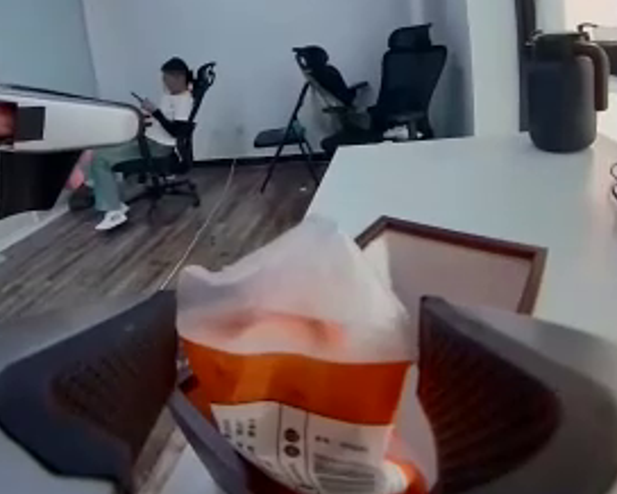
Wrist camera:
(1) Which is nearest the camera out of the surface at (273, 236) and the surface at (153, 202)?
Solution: the surface at (273, 236)
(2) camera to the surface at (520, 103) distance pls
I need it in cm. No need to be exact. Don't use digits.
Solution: one hundred fifty-three centimetres
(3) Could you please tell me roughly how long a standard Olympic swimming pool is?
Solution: About 50 metres.
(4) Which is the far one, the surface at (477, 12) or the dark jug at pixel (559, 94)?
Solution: the surface at (477, 12)
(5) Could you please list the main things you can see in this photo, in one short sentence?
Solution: I can see a packet between two dark gripper fingers, a white table with a jug and a brown-edged item on it, some office chairs, and a seated person.
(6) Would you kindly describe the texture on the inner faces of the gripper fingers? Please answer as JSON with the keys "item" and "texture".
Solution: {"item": "gripper fingers", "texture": "ridged"}
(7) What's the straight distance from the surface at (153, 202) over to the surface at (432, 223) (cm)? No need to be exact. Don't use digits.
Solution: two hundred fifty-two centimetres
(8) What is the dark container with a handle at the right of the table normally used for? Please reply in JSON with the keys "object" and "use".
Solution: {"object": "jug", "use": "holding and pouring drinks"}
